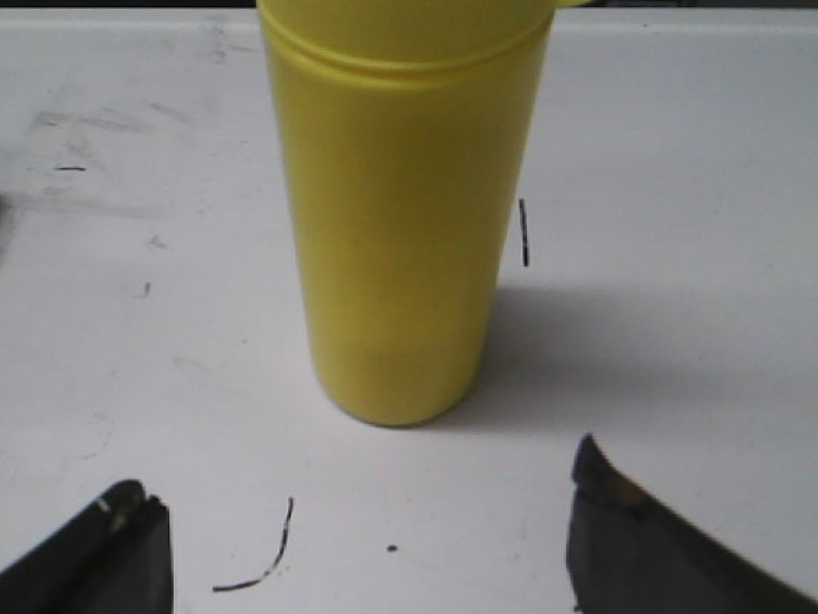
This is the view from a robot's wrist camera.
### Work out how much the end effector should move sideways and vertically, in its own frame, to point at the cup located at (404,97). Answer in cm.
0.7 to the right, 6.5 up

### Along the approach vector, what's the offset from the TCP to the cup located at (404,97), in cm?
4.6

